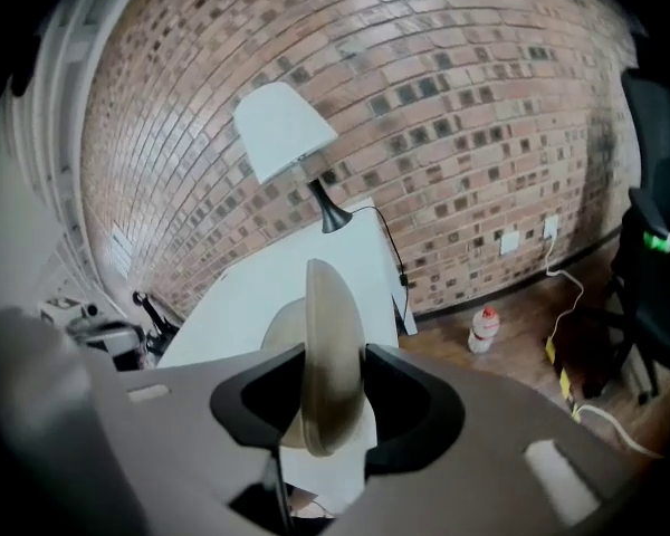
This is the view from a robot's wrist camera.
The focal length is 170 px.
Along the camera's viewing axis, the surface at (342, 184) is 19.3 in out.
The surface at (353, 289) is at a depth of 9.8 in.
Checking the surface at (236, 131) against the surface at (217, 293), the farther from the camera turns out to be the surface at (217, 293).
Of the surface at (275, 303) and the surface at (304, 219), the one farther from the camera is the surface at (304, 219).
